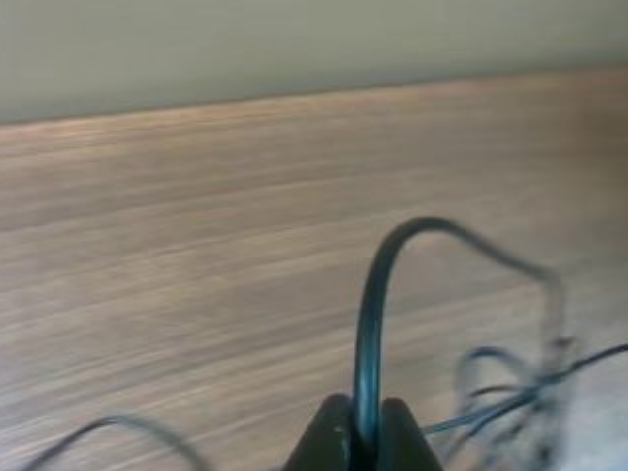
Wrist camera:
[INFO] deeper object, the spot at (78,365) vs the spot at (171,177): spot at (171,177)
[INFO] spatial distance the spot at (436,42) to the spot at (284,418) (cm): 38
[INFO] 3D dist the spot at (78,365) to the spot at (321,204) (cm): 22
